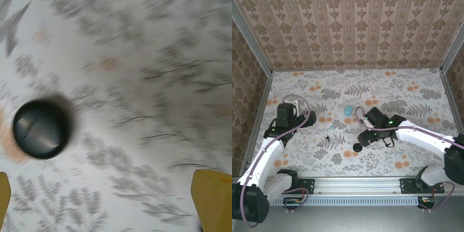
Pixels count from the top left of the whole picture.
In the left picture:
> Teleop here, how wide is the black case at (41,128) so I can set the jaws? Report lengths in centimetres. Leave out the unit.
4.8
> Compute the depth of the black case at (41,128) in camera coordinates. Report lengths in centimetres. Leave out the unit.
17.0
